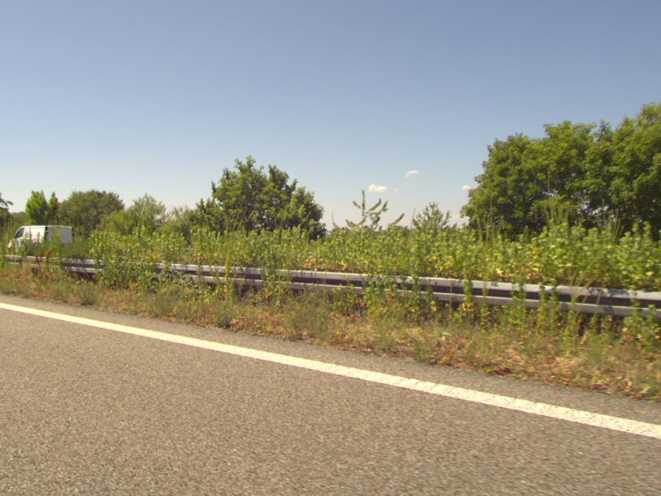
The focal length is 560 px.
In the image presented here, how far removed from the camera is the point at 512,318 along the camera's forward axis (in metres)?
6.93

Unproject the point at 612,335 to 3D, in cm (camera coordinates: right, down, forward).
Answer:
(280, 84, 619)

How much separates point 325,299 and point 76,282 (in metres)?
6.90

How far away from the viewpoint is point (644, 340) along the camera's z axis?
266 inches

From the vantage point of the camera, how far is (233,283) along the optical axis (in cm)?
983

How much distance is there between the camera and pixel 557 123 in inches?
1269

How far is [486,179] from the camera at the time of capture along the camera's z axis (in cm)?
3209

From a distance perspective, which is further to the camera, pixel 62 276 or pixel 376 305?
pixel 62 276

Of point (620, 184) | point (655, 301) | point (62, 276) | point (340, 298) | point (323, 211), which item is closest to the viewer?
point (655, 301)

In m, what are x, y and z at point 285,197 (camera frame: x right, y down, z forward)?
(-3.68, -3.88, 44.62)

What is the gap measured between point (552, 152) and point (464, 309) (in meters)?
25.1

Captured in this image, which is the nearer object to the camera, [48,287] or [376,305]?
[376,305]

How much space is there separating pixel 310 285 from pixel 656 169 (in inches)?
927

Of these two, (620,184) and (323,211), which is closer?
(620,184)

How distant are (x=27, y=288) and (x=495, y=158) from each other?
85.7 ft

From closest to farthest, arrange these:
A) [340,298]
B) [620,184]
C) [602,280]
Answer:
1. [602,280]
2. [340,298]
3. [620,184]

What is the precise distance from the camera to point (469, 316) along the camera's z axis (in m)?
7.95

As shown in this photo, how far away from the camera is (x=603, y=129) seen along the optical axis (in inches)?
1214

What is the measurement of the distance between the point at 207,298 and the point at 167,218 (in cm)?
4324

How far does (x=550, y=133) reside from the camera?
31.0 m

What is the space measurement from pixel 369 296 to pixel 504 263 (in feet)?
5.99

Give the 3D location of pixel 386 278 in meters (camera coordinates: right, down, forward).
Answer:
(0.75, 0.40, 8.01)

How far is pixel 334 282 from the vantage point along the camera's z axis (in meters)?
8.80
